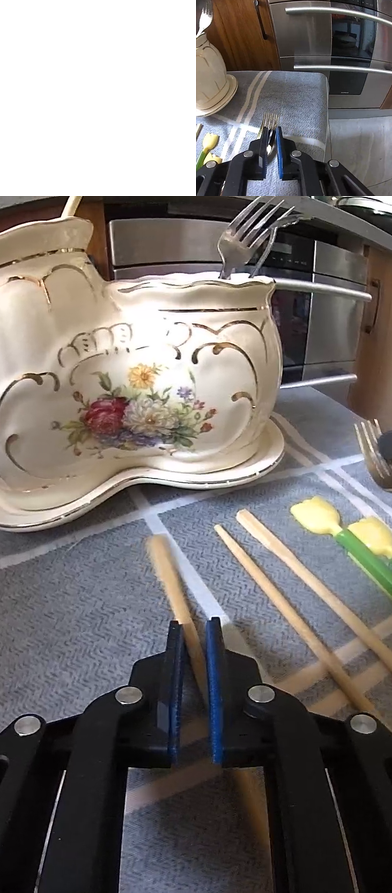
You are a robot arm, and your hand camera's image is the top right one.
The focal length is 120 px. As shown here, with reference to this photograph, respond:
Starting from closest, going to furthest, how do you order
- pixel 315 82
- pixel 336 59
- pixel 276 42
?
pixel 315 82, pixel 276 42, pixel 336 59

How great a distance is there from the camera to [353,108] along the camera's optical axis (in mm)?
640

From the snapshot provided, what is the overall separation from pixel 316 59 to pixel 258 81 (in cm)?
31.2

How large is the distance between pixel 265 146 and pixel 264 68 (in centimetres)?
44.2

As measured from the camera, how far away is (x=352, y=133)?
2.148ft

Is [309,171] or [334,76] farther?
[334,76]

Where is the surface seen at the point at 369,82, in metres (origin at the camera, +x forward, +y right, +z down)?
(0.499, 0.371, -0.075)

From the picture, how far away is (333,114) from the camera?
0.69 meters

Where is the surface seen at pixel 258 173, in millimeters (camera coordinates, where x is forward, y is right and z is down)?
(61, -20, 47)

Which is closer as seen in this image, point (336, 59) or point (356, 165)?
point (336, 59)

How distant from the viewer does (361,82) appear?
504 mm

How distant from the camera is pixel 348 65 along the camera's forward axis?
453mm

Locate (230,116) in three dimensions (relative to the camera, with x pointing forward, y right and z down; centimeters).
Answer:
(15.6, -9.2, 2.8)

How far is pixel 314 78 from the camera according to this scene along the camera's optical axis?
0.20m

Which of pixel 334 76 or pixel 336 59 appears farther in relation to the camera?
pixel 334 76

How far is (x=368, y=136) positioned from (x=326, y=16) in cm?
68.6

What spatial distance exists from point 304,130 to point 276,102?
58mm

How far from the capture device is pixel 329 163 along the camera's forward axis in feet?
0.22

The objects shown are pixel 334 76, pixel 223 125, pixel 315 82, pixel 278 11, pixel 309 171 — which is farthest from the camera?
pixel 334 76

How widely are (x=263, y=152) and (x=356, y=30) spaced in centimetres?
46.4

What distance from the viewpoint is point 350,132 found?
65.8cm

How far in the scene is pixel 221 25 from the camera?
1.081 feet

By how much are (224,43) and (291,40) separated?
0.27 m
